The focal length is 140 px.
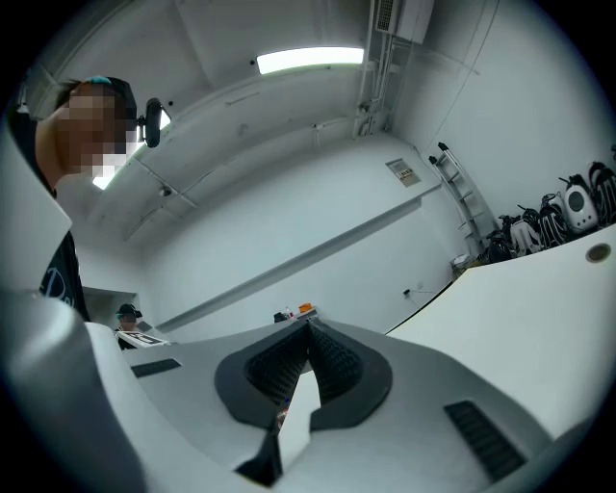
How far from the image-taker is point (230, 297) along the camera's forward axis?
185.9 centimetres

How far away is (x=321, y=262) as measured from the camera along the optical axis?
1918 millimetres

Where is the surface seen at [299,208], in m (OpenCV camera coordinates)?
(-0.126, -0.527, 1.993)

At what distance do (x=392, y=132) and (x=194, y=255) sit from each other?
4.435m

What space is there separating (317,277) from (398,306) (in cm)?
119.1

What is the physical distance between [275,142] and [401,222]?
227.8cm

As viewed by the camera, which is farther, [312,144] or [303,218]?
[312,144]

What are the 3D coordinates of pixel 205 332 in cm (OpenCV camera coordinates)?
(-154.5, 129.6, 171.8)

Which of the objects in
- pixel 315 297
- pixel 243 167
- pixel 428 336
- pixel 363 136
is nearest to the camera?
pixel 428 336

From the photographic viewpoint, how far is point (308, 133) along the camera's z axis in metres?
2.039

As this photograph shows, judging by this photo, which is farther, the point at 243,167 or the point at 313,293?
the point at 243,167

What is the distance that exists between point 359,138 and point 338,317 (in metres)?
3.121

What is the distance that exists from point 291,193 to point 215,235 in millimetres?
1316

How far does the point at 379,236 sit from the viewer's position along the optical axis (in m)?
1.964

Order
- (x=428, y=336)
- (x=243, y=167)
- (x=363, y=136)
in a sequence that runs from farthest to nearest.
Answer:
(x=363, y=136) > (x=243, y=167) > (x=428, y=336)

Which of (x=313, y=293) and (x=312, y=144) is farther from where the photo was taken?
(x=312, y=144)

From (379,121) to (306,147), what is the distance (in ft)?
5.421

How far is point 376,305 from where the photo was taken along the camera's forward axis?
1.727 m

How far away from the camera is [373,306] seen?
1727 mm

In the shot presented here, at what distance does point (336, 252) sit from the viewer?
194.1 centimetres

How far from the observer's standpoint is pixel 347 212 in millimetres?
1933

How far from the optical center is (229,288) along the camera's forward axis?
1753 millimetres

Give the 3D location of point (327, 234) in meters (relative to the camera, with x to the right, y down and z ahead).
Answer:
(0.245, -0.151, 1.867)
